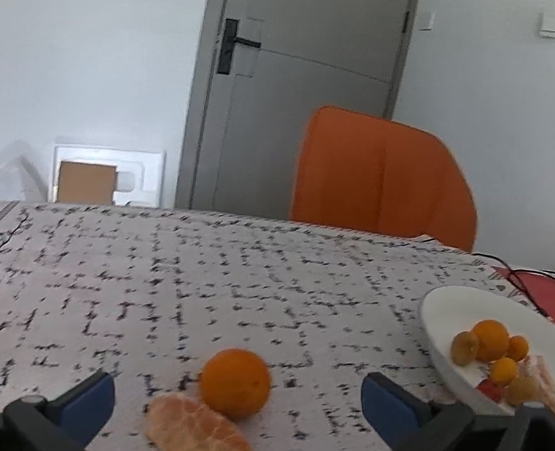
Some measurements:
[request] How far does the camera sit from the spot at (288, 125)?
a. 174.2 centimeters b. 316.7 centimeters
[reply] a. 174.2 centimeters
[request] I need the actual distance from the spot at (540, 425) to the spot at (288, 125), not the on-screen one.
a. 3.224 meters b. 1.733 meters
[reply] b. 1.733 meters
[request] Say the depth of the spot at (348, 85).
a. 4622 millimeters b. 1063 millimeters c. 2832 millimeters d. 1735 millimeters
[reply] d. 1735 millimeters
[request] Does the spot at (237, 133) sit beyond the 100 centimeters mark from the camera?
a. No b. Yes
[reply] b. Yes
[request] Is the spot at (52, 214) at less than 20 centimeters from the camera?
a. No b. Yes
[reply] a. No
